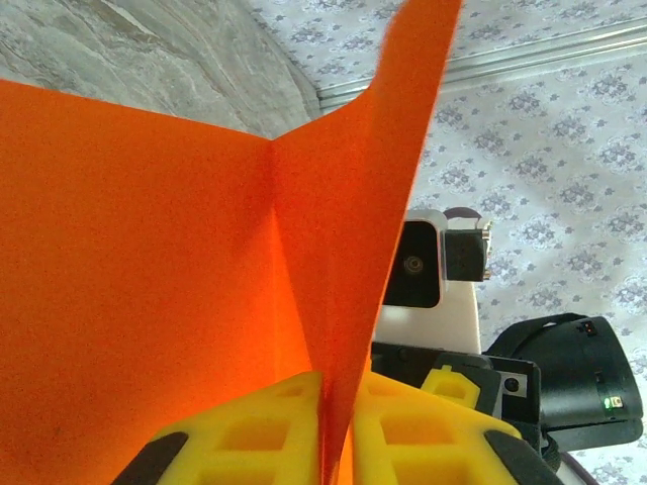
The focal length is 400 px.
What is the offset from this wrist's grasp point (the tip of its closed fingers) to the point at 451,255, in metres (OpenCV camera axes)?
(0.052, -0.030, 0.078)

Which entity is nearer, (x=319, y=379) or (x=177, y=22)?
(x=319, y=379)

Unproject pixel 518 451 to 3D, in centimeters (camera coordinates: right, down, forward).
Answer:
(2.8, 3.0, 5.7)

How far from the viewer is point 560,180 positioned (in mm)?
657

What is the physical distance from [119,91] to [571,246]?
0.663 m

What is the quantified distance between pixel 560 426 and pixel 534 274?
48.5cm

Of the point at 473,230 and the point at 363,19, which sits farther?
the point at 363,19

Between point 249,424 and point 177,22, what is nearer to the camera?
point 249,424

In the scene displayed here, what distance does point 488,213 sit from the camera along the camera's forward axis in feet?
2.261

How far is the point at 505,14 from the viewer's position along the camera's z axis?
23.11 inches

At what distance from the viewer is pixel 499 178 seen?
68.8 cm

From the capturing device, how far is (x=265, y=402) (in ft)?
0.241

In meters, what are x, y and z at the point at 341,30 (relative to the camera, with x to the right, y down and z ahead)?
(0.019, -0.316, 0.586)

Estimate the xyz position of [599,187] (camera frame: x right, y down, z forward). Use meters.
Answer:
(0.440, -0.090, 0.636)

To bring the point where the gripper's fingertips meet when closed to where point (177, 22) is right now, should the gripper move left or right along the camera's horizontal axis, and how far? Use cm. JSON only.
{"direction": "left", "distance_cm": 13.7}

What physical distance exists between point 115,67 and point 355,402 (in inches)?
12.04

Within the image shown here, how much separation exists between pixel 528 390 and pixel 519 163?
602 mm

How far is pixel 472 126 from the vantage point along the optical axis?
2.324 feet

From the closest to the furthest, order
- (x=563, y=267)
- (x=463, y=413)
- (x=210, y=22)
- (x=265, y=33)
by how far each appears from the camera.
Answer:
(x=463, y=413) → (x=210, y=22) → (x=265, y=33) → (x=563, y=267)

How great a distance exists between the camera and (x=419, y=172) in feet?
2.402

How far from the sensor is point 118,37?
28.8 cm

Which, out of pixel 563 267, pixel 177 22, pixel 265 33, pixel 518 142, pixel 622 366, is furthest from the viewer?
pixel 518 142

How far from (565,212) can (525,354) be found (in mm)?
524

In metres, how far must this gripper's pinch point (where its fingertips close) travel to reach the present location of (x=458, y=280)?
0.099

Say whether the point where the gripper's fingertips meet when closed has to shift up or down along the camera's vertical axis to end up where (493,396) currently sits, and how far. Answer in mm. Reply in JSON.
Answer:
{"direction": "down", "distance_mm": 18}

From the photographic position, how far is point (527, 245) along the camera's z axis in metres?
0.663

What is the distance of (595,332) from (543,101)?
58.9 centimetres
